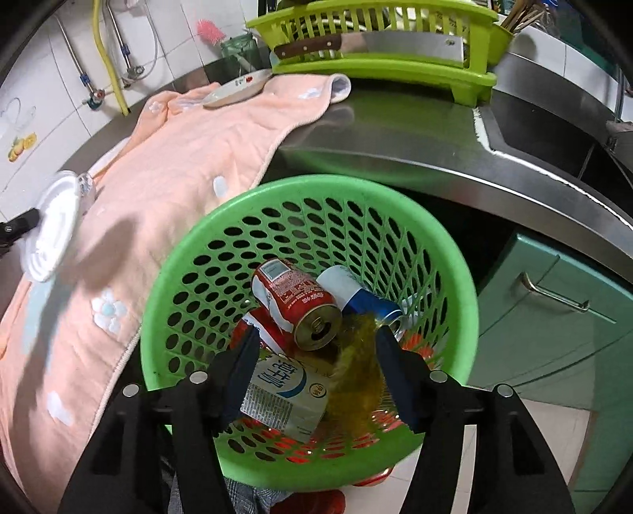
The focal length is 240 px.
**Question:** Tell me if the spot at pixel (448, 351) is beyond 60 mm from the camera.
**Answer:** yes

**Question:** Does the camera see the green basket at (455, 285) from a shorter distance than the dish rack at (380, 67)?
**Answer:** yes

**Question:** The spot at pixel (355, 204) closer than 600 mm to the lens?
**Answer:** yes

**Question:** Camera-to-spot at pixel (502, 263) range? I need it in mm. Use a full sentence.
**Answer:** From where the picture was taken, the spot at pixel (502, 263) is about 213 mm away.

**Question:** Given the spot at pixel (234, 207) and the spot at pixel (165, 364), return the one closer to the camera. Use a full sentence.
**Answer:** The nearer to the camera, of the spot at pixel (234, 207) and the spot at pixel (165, 364), is the spot at pixel (165, 364).

**Question:** What's the depth to the carton at (285, 395)? I need it in mm. Use a full sentence.
**Answer:** The carton at (285, 395) sits 180 mm from the camera.

**Question:** Camera distance of the spot at pixel (504, 171)? I need it in mm. Use a full sentence.
**Answer:** The distance from the camera to the spot at pixel (504, 171) is 165 mm.

**Question:** How far is the carton at (285, 395) to the green basket at (455, 285)? I need it in mm. Use a full sentence.
**Answer:** distance from the carton at (285, 395) to the green basket at (455, 285) is roughly 157 mm

